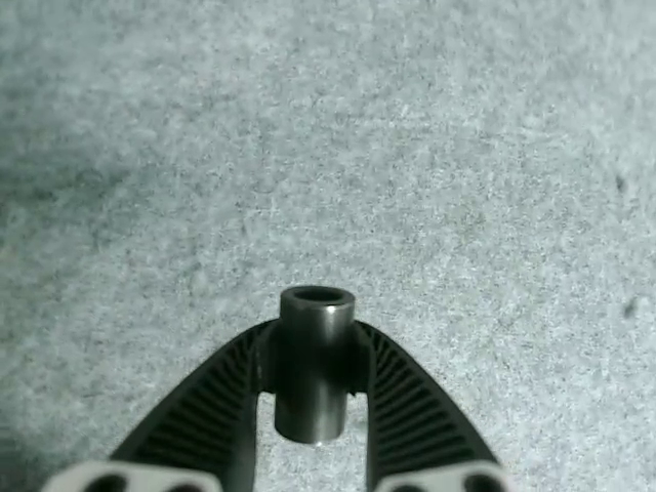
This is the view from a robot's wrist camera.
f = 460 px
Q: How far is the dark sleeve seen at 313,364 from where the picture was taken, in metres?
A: Around 0.118 m.
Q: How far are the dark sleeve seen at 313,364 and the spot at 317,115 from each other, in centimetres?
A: ~16.5 cm
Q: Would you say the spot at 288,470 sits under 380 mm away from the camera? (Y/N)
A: Y
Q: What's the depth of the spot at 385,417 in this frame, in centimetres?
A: It's roughly 9.3 cm from the lens.
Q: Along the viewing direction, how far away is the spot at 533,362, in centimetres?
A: Roughly 28.3 cm.
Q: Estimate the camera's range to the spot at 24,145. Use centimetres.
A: Looks like 21.1 cm.
